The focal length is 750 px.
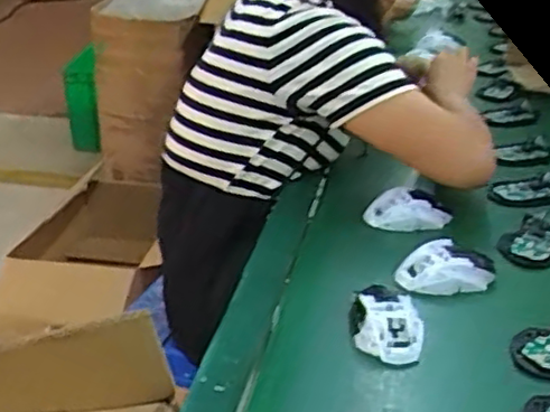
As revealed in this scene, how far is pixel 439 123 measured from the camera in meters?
0.93

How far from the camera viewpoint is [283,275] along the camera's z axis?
0.82 meters

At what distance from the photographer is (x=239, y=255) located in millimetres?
1069

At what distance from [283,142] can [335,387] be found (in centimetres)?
41.8

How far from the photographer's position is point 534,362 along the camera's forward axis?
2.312ft

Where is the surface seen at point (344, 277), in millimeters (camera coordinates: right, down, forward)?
(77, 79, 829)

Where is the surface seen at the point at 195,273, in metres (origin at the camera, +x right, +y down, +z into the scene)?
(-0.119, 0.101, 1.119)

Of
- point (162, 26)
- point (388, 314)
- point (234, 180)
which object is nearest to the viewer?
point (388, 314)

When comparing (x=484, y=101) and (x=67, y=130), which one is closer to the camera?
(x=484, y=101)

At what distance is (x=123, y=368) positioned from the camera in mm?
614

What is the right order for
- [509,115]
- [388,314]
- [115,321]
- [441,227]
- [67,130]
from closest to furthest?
[115,321], [388,314], [441,227], [509,115], [67,130]

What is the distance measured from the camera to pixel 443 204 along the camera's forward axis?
3.072ft

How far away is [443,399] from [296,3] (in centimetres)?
53.8

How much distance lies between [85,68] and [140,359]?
1.92 meters

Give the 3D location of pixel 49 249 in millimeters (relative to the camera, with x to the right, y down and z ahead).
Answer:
(-669, 128, 2230)

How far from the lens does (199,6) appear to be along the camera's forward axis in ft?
6.11

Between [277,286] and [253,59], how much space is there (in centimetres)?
31.9

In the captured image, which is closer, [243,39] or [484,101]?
[243,39]

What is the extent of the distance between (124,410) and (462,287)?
14.77 inches

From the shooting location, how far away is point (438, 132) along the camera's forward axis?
944 millimetres

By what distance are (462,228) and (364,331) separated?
26.4 centimetres

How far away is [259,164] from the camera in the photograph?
1023 millimetres

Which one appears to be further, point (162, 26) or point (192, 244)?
point (162, 26)
